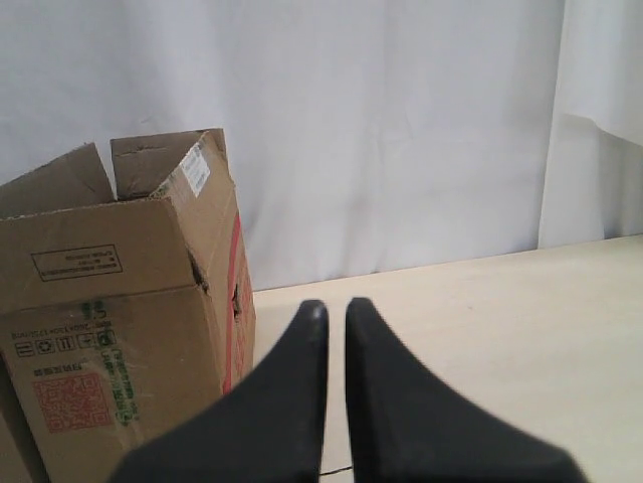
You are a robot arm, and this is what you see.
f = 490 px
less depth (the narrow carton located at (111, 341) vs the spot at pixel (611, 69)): narrow carton located at (111, 341)
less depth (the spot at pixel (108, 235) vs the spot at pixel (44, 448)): spot at pixel (108, 235)
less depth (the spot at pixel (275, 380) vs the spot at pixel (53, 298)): spot at pixel (275, 380)
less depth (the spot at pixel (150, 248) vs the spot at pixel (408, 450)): spot at pixel (408, 450)
